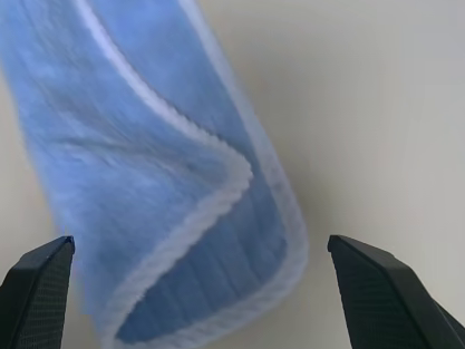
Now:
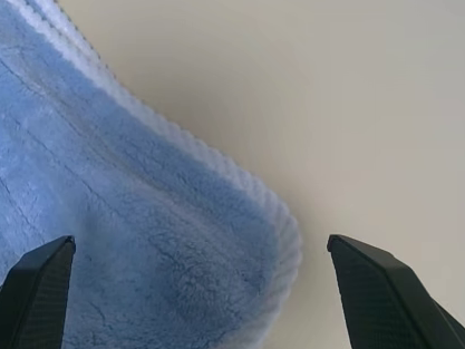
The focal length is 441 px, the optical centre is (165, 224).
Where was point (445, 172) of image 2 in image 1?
out of view
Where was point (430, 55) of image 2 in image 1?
out of view
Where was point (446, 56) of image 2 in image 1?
out of view
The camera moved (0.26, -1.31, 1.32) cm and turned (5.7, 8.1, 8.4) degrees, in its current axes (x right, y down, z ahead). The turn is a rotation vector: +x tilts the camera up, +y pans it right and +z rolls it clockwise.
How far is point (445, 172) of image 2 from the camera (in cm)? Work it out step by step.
Same point in image 1: out of view, so can't triangulate
Depth by eye ≈ 16.1 cm
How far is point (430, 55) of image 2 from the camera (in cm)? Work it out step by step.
Same point in image 1: out of view, so can't triangulate
Depth by eye ≈ 16.9 cm
